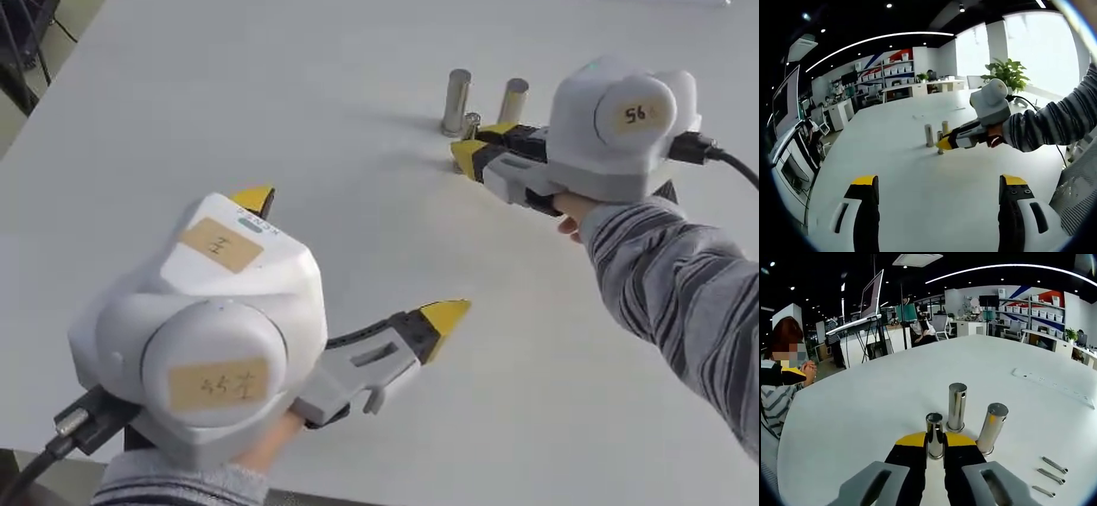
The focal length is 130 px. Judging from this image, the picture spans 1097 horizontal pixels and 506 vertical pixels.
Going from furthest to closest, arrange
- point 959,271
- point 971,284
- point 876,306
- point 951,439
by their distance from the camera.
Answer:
point 971,284 > point 959,271 > point 876,306 > point 951,439

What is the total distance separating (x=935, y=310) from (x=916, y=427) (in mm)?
5864

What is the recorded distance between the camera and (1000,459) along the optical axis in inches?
4.16

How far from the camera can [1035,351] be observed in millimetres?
484

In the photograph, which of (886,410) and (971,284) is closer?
(886,410)

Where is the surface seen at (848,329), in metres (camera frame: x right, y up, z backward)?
(-0.362, 0.228, -0.450)

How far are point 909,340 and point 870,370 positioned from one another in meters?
1.775

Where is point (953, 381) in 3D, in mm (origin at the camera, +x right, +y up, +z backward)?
(53, -5, -273)

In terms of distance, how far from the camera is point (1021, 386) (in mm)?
228

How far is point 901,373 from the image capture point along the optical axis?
33.2cm

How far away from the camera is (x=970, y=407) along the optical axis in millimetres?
195

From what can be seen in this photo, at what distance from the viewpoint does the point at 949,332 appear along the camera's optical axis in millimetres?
3334

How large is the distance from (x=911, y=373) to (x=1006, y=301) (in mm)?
5443

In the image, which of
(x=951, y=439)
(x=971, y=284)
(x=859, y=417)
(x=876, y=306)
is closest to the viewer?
(x=951, y=439)

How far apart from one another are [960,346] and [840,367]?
3.217m

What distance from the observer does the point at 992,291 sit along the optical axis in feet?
12.399

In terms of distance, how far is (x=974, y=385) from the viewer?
0.832 ft

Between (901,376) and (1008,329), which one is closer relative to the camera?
(901,376)

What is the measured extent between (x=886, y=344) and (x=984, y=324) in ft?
9.267

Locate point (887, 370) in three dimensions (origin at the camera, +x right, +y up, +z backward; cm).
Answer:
(-12.4, 2.9, -36.3)

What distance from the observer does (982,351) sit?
48.1 cm

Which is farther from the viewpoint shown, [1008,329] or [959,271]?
[1008,329]

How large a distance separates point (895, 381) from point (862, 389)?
0.273ft
